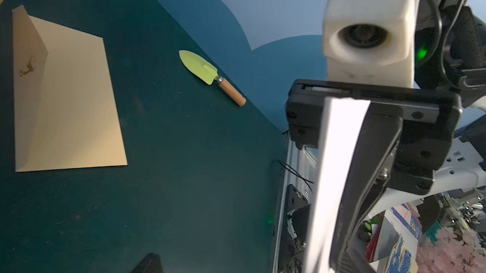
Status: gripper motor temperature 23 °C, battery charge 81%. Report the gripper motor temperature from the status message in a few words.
23 °C
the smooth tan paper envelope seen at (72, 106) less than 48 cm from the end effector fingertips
yes
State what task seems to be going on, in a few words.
Possibly picking up the small trowel
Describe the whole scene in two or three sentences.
A dark green tabletop holds a tan, folded paper item that looks like an envelope or folder, and a small trowel with a yellow-green blade. A black and white robotic gripper reaches in from the right. Beyond the table there is a blue surface at the top and some clutter at the lower right.
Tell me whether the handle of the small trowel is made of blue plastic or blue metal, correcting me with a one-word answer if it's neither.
Wooden
